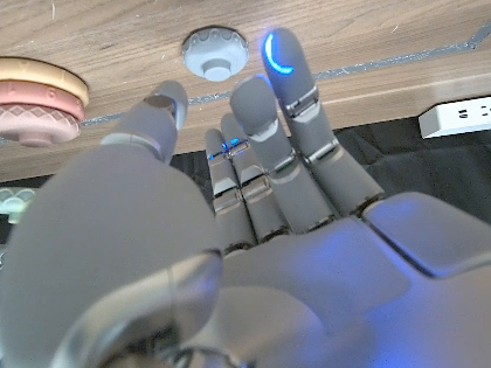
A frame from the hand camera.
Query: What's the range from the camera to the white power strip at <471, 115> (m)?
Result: About 0.455 metres
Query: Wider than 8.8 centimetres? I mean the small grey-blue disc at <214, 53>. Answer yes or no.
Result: No
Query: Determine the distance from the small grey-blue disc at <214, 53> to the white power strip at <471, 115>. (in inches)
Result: About 19.1 inches
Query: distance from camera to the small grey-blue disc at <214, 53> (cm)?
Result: About 22.2 centimetres
